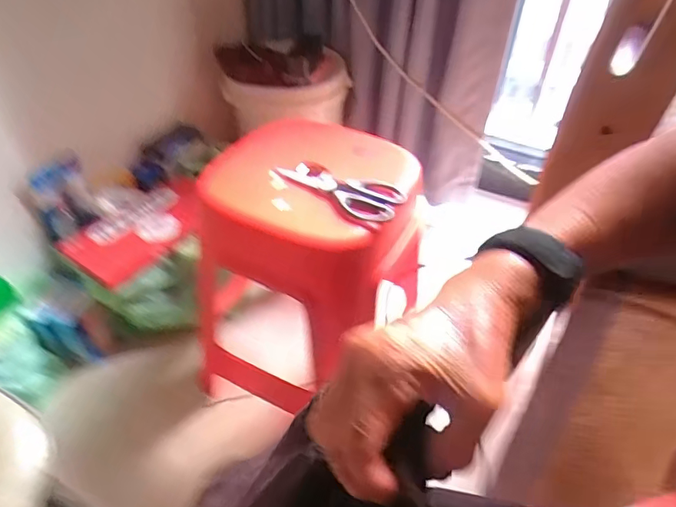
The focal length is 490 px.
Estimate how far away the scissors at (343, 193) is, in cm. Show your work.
Edge pixels: (276, 167), (393, 217)
Physical size across the line of sight ~ 17.7 cm
Size in pixels = sqrt((393 - 276)**2 + (217 - 167)**2) = 127 px
Distance = focal length * physical size / size in pixels = 490 * 17.7 / 127 = 68.3 cm
